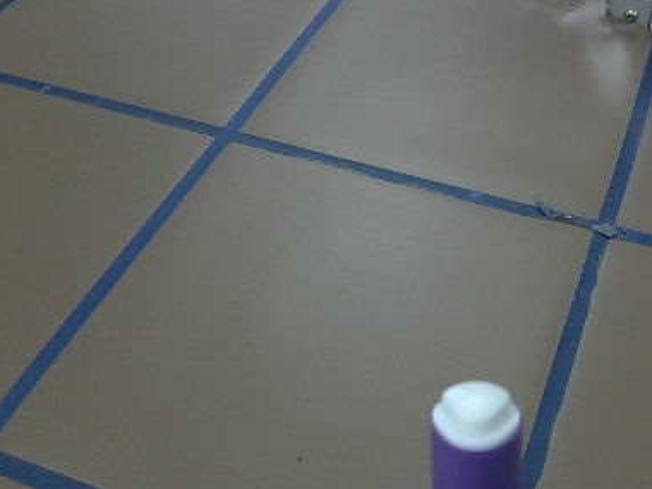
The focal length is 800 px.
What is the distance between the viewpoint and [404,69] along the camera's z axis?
55.8cm

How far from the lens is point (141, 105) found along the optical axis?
551 mm

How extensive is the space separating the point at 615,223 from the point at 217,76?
11.39 inches

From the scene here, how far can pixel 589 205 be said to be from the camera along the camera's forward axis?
45.7cm

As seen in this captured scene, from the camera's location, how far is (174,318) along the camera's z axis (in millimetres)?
426

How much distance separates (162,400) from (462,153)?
23.5cm

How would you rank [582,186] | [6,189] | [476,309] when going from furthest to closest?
1. [6,189]
2. [582,186]
3. [476,309]

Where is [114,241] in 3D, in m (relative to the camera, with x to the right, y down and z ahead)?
(-0.119, -0.002, 0.467)

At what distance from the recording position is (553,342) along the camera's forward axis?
394 millimetres

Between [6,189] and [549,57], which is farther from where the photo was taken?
[549,57]

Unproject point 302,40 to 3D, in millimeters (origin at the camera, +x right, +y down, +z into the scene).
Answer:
(-16, -149, 590)

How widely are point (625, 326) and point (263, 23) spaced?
357mm

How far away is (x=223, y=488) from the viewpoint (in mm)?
359

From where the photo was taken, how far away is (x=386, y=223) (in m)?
0.46

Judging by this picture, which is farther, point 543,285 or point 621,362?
point 543,285

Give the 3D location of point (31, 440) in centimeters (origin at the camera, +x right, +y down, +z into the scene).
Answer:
(-13.6, 9.1, 38.5)

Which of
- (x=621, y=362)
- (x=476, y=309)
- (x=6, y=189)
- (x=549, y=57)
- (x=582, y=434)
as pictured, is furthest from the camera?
(x=549, y=57)

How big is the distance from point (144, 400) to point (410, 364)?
0.13 meters

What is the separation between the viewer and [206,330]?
0.42 meters

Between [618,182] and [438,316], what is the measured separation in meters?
0.15

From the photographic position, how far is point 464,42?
575 mm

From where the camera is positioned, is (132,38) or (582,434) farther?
(132,38)

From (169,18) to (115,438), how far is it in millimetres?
355
